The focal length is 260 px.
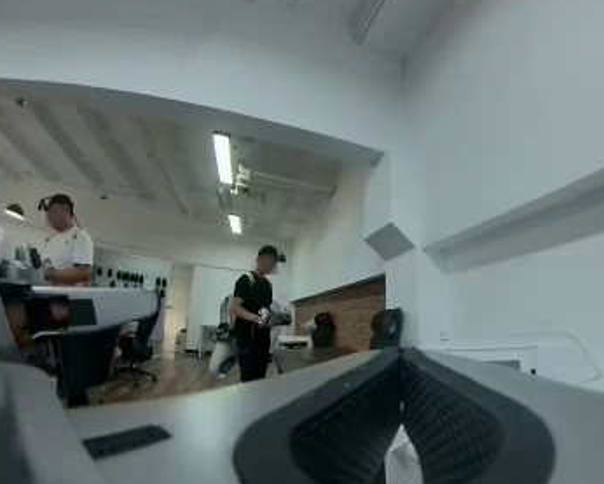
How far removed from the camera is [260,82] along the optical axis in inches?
60.13

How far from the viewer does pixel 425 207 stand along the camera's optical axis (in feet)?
4.37

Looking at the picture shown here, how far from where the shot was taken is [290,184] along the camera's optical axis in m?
3.72

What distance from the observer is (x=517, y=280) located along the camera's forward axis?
826mm

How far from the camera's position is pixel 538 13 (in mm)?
548

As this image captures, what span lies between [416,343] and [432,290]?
29.4 centimetres

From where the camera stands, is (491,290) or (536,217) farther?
(491,290)

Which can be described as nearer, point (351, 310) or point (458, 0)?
point (458, 0)

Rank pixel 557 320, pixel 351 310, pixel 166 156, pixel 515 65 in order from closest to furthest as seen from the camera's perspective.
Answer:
pixel 557 320 → pixel 515 65 → pixel 351 310 → pixel 166 156

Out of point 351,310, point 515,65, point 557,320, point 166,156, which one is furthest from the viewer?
point 166,156

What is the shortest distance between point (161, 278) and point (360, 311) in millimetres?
6022

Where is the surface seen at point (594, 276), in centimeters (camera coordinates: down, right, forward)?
(14.1, 90.3, 49.6)

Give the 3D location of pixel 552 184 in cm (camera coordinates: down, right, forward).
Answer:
(-17.8, 77.0, 56.2)

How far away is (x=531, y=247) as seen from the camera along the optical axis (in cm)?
76.6

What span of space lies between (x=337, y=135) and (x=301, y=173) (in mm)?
2468

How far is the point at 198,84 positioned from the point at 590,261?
2.07 m

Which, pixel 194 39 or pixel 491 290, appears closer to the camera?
pixel 491 290

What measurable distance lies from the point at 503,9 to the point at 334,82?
1.14m

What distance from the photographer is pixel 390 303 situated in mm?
1603

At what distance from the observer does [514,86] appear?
0.72 meters

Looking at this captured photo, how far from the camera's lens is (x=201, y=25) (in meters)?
1.55

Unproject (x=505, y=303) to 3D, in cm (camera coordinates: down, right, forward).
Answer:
(28.6, 83.4, 87.8)

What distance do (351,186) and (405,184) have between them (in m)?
1.53
